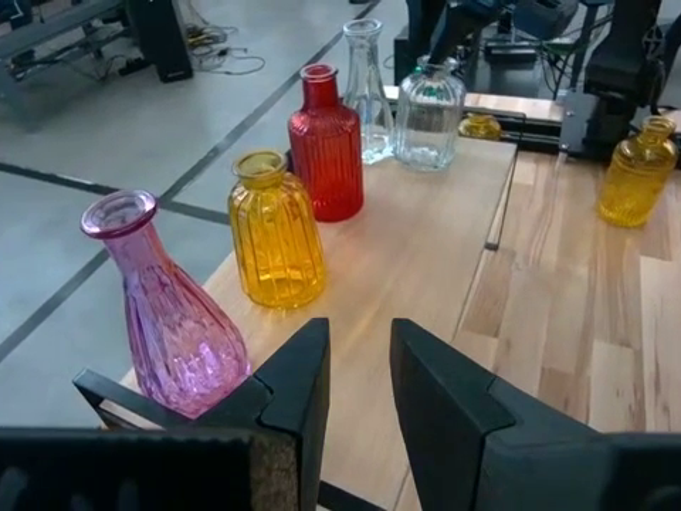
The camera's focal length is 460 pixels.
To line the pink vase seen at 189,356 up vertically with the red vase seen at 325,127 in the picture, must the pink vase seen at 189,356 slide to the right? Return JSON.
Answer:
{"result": "yes"}
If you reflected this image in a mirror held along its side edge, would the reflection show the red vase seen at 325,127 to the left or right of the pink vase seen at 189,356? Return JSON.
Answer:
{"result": "left"}
